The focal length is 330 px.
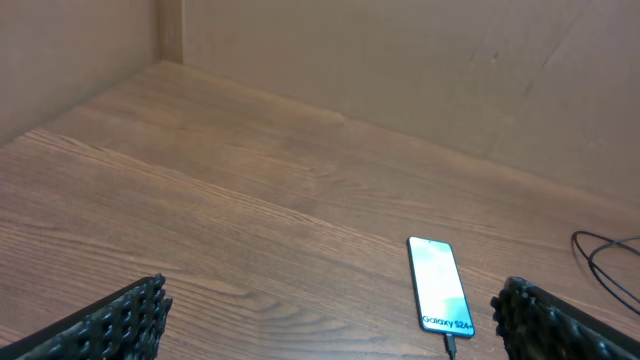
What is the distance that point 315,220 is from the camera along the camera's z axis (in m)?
0.53

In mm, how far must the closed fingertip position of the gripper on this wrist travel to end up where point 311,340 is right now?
332

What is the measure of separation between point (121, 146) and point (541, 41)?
2.723 feet

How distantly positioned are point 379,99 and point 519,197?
15.22 inches

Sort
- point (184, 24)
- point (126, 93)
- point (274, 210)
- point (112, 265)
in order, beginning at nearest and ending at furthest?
point (112, 265) < point (274, 210) < point (126, 93) < point (184, 24)

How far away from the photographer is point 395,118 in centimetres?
80.9

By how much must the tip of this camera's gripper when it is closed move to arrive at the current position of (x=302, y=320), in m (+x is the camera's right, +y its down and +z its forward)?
(-0.022, 0.140, 0.308)

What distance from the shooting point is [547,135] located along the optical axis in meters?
0.75

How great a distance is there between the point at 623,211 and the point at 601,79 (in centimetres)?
33.2

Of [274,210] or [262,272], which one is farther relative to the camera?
[274,210]

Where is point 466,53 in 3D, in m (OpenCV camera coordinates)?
(0.312, -0.273, 0.692)

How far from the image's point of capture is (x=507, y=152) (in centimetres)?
79.8

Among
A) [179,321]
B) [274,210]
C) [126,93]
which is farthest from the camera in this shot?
[126,93]

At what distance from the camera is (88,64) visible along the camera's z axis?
64.6 cm

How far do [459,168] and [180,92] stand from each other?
0.67 metres

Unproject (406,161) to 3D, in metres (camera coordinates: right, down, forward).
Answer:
(0.191, -0.043, 0.725)

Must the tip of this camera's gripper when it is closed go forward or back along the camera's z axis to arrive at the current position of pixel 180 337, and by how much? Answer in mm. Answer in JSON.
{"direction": "forward", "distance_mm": 264}

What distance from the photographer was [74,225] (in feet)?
1.42

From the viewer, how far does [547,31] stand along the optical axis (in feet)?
2.10

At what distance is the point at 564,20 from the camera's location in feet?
2.04

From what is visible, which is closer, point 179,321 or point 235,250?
point 179,321

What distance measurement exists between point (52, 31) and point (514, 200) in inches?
37.19

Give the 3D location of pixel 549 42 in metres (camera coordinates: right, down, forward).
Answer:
(0.461, -0.279, 0.649)

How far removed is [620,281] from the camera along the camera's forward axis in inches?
22.88

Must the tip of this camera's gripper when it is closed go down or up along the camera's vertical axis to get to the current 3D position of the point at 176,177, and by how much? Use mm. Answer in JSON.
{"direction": "up", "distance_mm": 39}

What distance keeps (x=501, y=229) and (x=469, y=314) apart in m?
0.24

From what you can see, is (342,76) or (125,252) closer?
(125,252)
